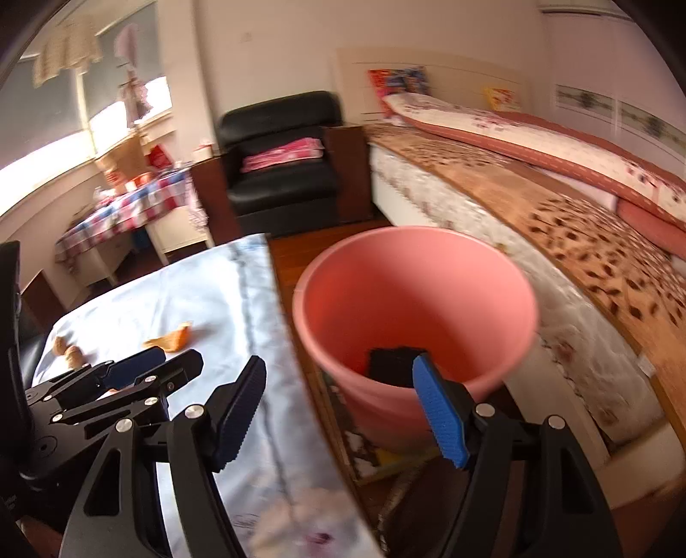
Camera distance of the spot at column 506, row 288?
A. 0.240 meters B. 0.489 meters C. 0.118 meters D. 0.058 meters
A. 0.240 meters
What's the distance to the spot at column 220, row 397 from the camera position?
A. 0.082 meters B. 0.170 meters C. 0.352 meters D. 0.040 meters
A. 0.082 meters
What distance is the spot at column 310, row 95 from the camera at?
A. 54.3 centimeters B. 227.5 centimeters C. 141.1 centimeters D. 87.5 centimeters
C. 141.1 centimeters
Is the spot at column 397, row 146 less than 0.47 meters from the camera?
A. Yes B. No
B. No
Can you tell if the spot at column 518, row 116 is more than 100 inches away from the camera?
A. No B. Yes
A. No
